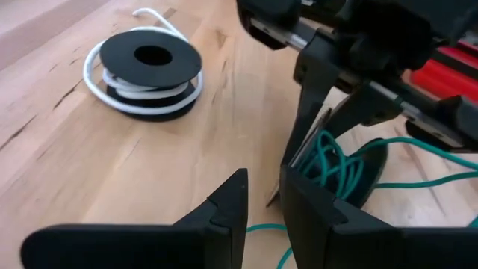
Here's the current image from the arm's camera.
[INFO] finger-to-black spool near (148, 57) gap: 0.131 m
